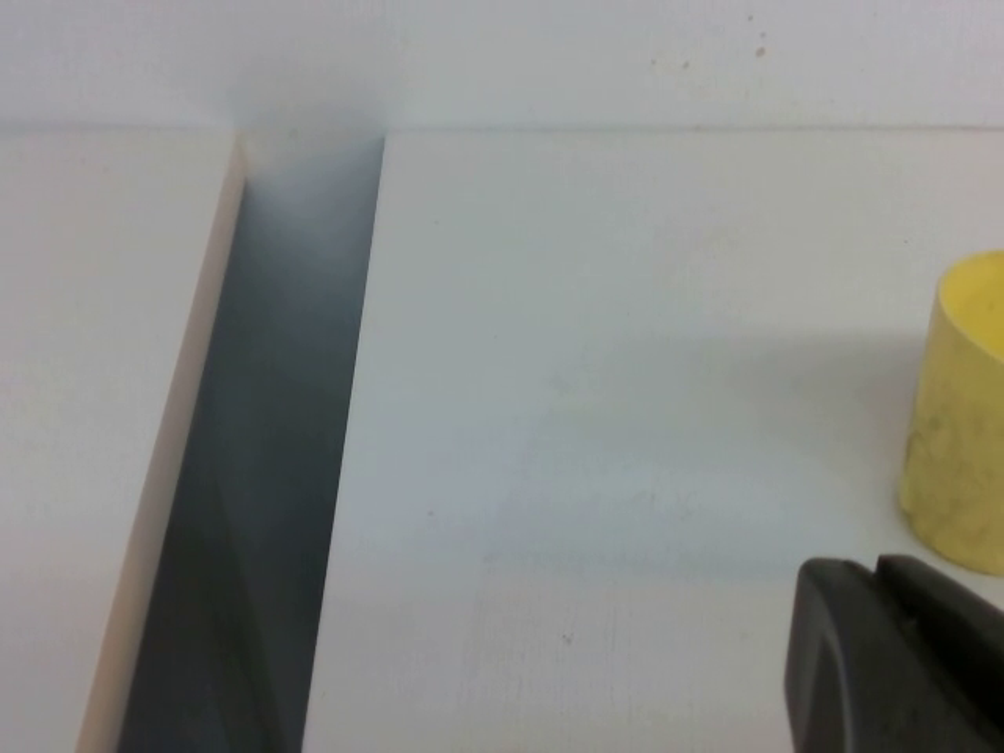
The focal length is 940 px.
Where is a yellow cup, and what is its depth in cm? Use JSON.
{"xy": [956, 410], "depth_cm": 27.8}
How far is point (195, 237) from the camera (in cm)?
48.1
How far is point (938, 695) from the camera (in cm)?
8.0
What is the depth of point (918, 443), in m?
0.305
